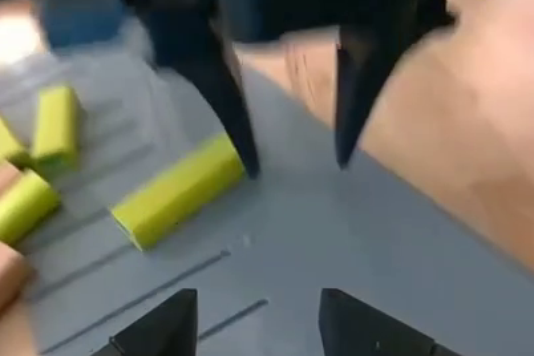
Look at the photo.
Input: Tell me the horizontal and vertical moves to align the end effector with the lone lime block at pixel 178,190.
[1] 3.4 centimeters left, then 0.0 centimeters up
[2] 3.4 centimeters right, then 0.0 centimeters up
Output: [1] 3.4 centimeters left, then 0.0 centimeters up
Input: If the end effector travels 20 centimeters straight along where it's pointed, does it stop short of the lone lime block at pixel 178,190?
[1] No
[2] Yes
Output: [1] No
